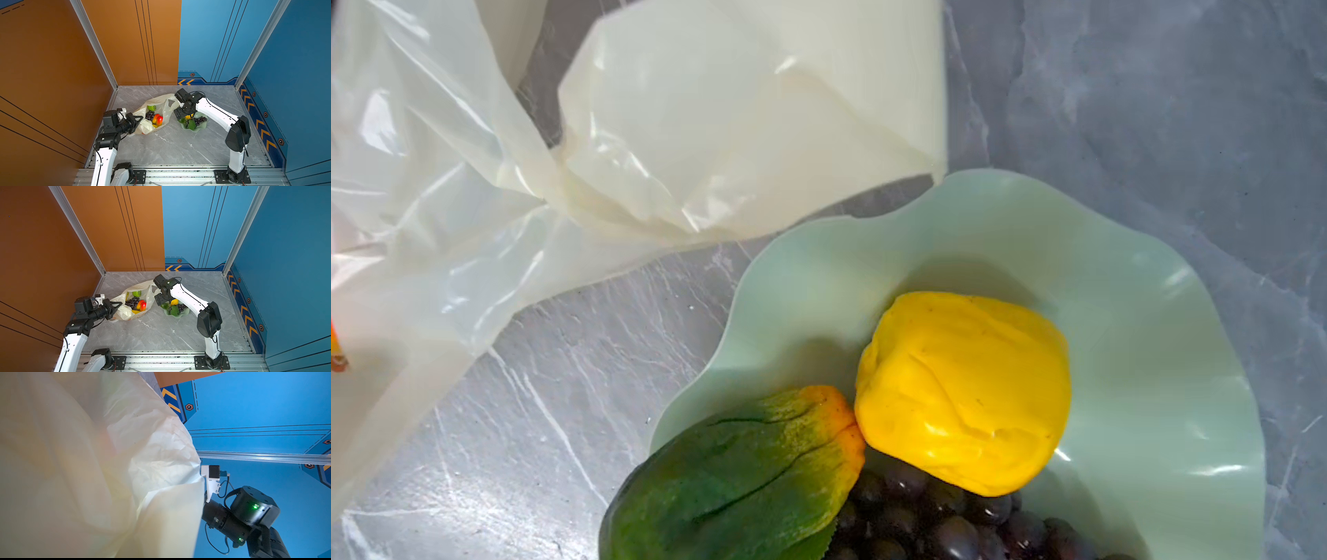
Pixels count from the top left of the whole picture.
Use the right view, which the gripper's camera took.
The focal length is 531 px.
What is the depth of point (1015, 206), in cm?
18.7
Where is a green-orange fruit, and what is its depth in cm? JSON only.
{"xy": [728, 503], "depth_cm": 15.5}
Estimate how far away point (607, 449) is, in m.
0.246
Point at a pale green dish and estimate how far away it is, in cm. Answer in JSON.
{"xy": [1172, 404], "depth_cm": 20.5}
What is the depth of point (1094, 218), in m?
0.182
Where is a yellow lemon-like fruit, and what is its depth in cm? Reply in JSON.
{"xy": [964, 389], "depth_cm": 17.5}
